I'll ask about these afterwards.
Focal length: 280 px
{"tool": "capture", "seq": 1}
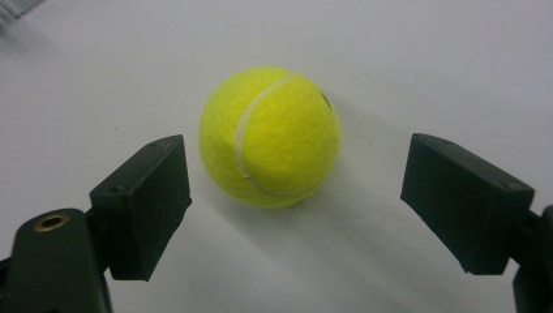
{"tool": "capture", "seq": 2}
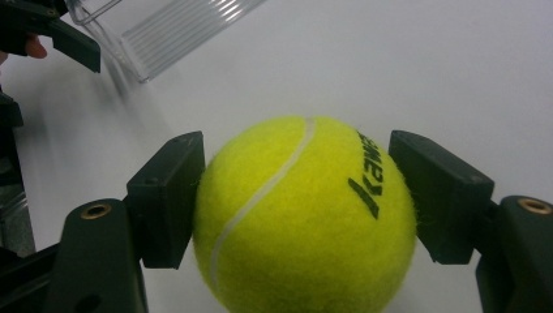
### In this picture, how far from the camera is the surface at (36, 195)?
25.2 centimetres

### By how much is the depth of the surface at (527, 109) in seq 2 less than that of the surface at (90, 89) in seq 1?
5.8 centimetres

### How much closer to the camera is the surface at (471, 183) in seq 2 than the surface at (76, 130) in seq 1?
14.2 centimetres

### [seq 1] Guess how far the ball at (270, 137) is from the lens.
10.5 centimetres

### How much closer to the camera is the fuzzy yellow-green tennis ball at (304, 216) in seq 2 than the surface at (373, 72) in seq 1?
11.5 centimetres

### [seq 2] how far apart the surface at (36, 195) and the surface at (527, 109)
38.1 centimetres

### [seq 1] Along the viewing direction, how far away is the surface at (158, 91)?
21.0 centimetres

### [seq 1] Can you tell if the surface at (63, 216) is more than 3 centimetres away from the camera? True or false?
True

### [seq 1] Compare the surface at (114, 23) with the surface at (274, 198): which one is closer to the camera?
The surface at (274, 198)

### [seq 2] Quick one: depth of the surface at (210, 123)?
23.2 centimetres

